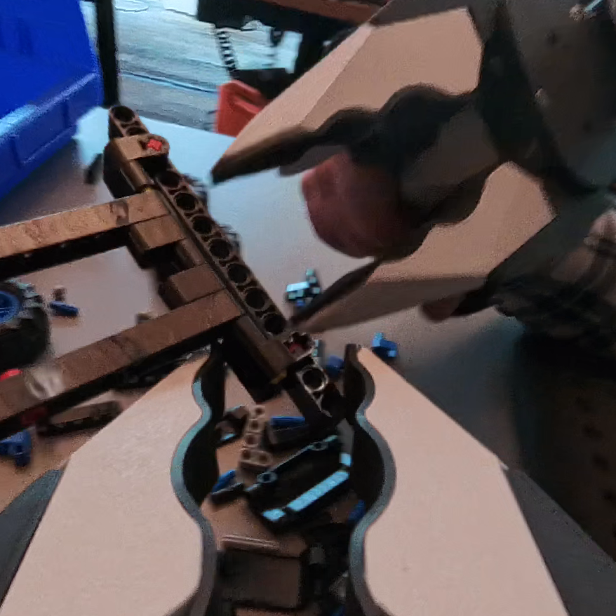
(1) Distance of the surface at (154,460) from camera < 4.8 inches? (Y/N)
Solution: Y
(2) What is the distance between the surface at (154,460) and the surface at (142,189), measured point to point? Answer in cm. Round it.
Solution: 8 centimeters
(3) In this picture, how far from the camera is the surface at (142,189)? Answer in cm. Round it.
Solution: 15 centimeters
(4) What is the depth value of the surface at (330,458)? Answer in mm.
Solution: 261 millimeters
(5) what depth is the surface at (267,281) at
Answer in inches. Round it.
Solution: 15 inches
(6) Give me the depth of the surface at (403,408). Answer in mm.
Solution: 107 millimeters
